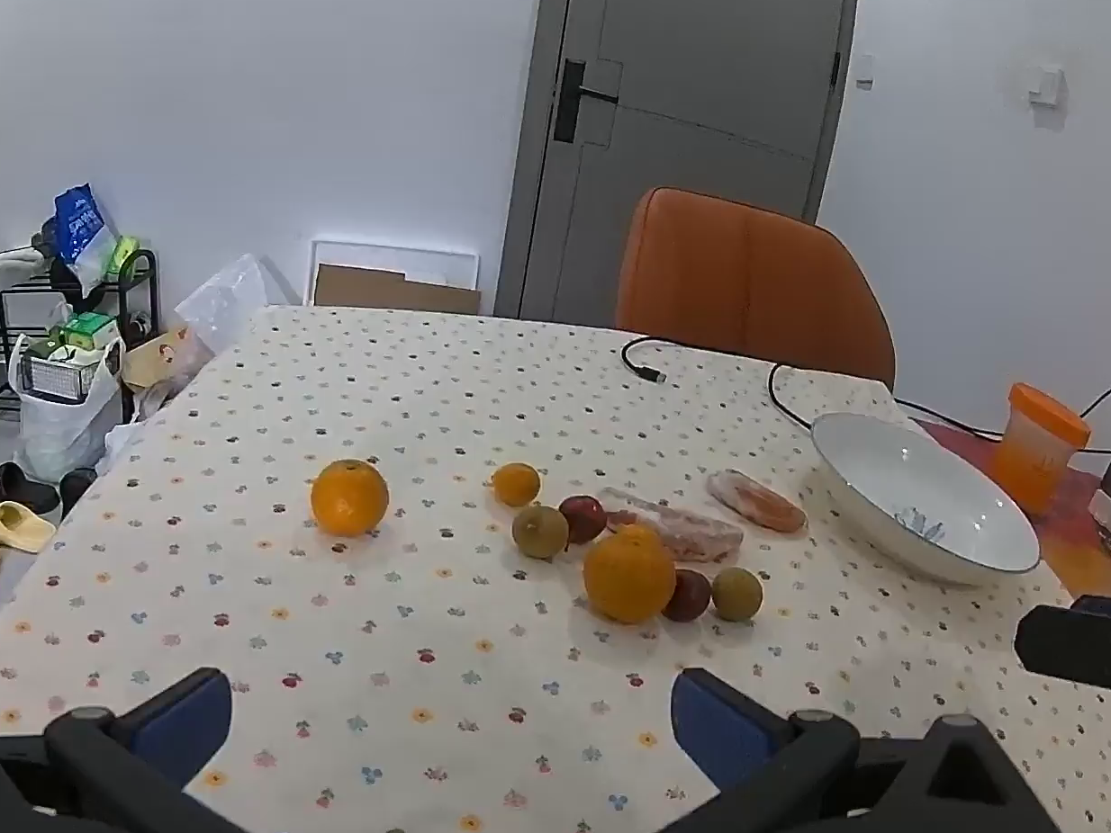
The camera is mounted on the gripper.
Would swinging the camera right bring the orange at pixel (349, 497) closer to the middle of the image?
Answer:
no
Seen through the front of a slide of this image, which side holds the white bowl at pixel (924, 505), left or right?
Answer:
right
